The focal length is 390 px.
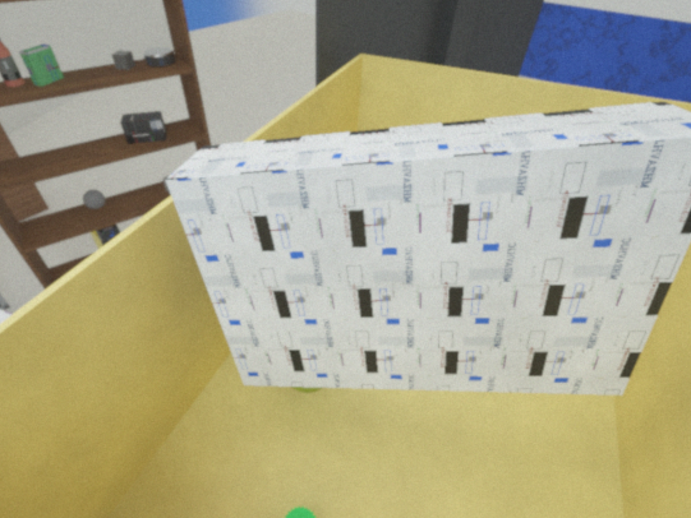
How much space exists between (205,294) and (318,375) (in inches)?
4.97

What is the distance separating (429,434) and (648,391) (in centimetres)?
19.8

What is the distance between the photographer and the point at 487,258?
0.808 feet

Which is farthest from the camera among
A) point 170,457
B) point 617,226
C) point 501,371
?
point 170,457

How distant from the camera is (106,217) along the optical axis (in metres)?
1.273

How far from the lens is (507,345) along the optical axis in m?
0.286

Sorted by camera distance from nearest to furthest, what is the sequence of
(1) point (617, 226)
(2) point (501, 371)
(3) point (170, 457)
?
(1) point (617, 226) → (2) point (501, 371) → (3) point (170, 457)

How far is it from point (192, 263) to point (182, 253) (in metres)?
0.018

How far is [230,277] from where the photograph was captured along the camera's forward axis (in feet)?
0.896

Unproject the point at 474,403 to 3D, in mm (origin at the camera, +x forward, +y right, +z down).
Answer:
(410, 130, 148)

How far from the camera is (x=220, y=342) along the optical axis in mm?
405

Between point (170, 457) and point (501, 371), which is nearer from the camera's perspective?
point (501, 371)

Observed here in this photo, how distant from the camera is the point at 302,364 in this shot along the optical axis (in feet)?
1.046

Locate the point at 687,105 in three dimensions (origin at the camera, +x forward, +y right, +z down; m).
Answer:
(0.446, 0.368, -0.166)

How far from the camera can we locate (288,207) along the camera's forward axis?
237 mm

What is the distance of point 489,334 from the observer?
282 millimetres

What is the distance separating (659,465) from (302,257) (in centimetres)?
32.4

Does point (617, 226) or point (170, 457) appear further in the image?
point (170, 457)

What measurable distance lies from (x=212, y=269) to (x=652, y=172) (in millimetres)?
261

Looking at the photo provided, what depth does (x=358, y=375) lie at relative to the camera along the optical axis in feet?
1.051

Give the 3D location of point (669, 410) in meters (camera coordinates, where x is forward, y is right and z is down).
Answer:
(0.333, 0.259, 0.122)

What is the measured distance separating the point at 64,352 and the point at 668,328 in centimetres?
48.1
